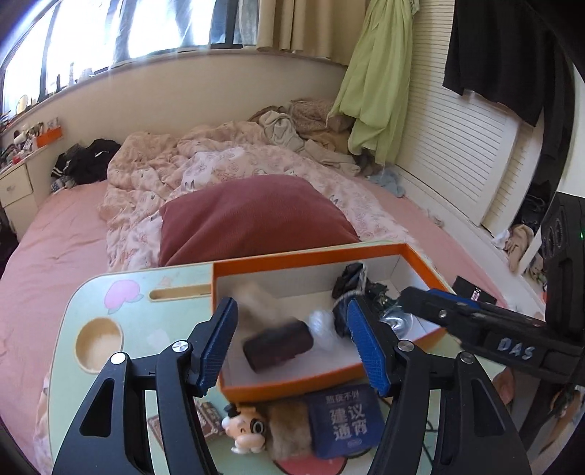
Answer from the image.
Checking the dark red pillow seen at <252, 216> against the pale green lap table seen at <121, 289>, the one with less depth is the pale green lap table.
Relative to the camera, the orange box seen at <311, 259> is deeper than the small cartoon figurine seen at <245, 431> by 10.7 centimeters.
The segment joining the small cartoon figurine seen at <245, 431> and the orange box seen at <311, 259> has a length of 15.9 centimeters.
Of the point at <323, 173> and the point at <316, 354>, the more remote from the camera is the point at <323, 173>.
